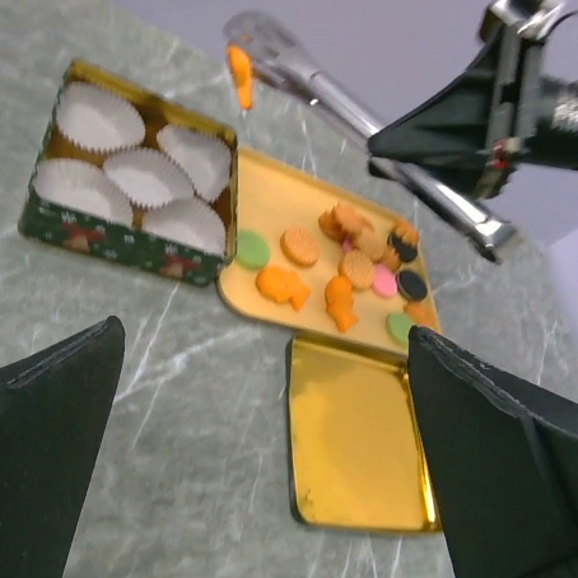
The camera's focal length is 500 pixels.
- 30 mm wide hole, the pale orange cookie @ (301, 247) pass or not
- no
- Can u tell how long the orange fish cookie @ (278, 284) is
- 61 mm
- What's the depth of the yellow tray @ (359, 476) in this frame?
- 457 mm
